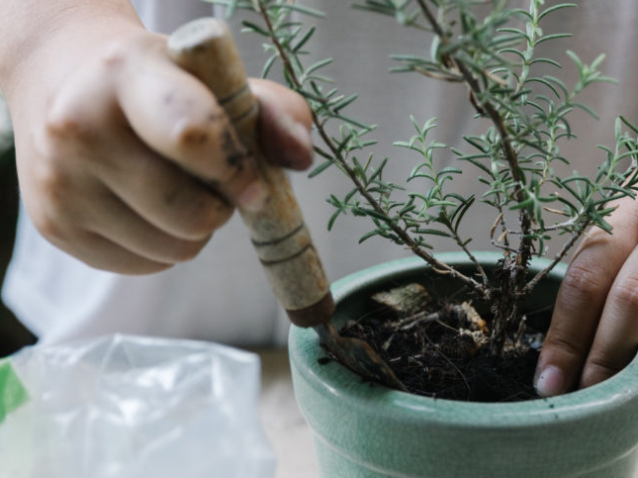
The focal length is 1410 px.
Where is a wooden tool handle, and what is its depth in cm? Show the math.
Position in the image: (280, 206)
Endpoints: (195, 21), (317, 322)
Size in pixels = √((317 − 195)² + (322 − 21)²) = 325 px
Real size ≈ 11.2 cm
Depth = focal length × real size / size in pixels = 1410 × 11.2 / 325 = 48.6 cm
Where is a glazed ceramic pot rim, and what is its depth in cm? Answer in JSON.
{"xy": [467, 413], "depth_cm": 50.9}
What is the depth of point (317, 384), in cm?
53.1
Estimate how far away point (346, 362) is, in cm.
54.1
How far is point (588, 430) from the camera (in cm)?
51.6
